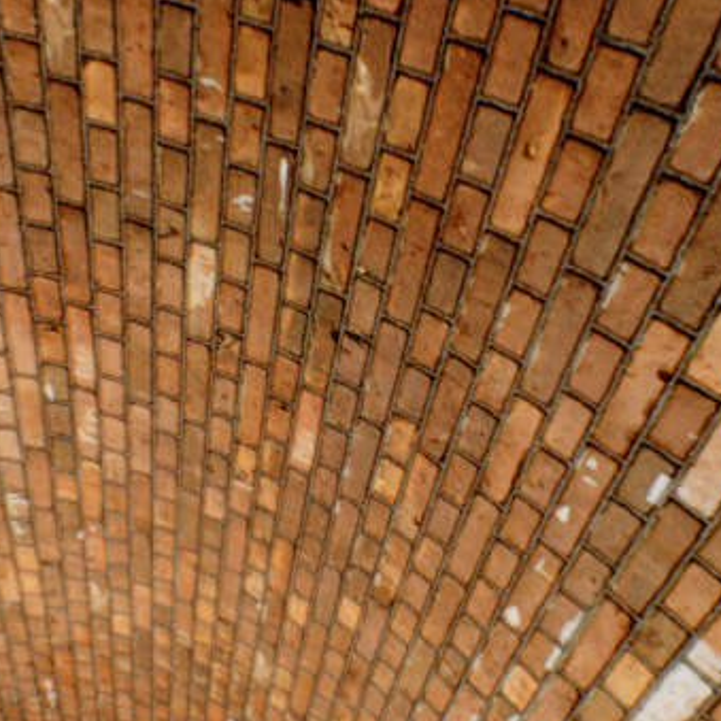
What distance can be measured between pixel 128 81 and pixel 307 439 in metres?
1.02

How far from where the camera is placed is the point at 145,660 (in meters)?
3.01

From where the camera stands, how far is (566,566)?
1.54m

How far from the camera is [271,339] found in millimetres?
1853

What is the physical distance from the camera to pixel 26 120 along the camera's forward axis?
1698 mm

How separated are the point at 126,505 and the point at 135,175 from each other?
1.25 m

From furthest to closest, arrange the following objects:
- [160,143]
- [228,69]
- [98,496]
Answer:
[98,496]
[160,143]
[228,69]

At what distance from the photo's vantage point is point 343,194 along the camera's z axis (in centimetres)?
155

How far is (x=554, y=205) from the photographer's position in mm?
1283

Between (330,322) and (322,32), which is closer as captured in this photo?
(322,32)

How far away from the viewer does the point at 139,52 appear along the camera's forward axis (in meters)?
1.56

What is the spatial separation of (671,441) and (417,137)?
2.56 feet

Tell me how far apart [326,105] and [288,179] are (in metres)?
0.20

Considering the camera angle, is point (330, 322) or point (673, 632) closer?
point (673, 632)

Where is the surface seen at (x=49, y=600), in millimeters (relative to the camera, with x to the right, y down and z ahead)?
(-1295, 1006, 2863)

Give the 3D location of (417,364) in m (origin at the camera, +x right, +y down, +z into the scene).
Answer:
(0.14, 0.01, 1.64)

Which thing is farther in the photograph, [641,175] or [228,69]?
[228,69]

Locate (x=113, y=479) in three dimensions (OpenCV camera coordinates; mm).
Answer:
(-857, 416, 2385)

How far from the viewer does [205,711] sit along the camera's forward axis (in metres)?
3.08

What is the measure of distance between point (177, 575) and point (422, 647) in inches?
41.1

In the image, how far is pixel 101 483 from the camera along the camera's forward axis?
7.91 ft

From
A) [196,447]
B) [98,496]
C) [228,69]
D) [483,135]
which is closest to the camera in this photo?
[483,135]

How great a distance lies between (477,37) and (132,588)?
239 cm
